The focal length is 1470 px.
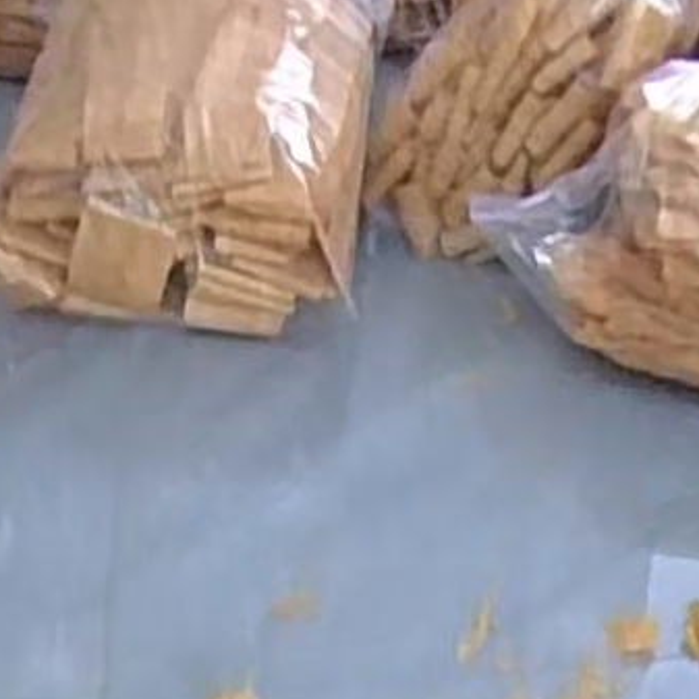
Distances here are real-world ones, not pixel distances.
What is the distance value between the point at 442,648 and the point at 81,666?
0.250 metres

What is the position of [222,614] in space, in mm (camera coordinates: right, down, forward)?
(-90, 191, 1060)

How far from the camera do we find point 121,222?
1223 millimetres

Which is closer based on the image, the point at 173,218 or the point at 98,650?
the point at 98,650

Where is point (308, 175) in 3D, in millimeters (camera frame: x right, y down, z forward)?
(-34, -146, 1242)

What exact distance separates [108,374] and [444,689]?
0.435 meters

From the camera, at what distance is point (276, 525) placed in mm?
1134

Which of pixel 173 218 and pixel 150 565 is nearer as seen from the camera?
pixel 150 565

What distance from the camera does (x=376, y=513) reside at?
114.3cm

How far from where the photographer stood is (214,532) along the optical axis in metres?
1.126

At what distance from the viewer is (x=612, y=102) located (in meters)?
1.230

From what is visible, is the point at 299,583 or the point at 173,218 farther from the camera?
the point at 173,218

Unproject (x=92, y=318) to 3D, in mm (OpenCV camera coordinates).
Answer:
(-226, -27, 1324)

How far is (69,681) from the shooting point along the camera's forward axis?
1020 mm

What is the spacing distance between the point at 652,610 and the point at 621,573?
0.040 meters

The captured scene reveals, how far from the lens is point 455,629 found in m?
1.040

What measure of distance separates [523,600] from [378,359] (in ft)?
1.002

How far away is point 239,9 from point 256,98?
0.125 m

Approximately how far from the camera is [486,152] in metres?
1.305

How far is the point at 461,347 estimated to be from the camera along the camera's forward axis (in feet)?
4.258

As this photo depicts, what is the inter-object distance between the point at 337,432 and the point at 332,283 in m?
0.125
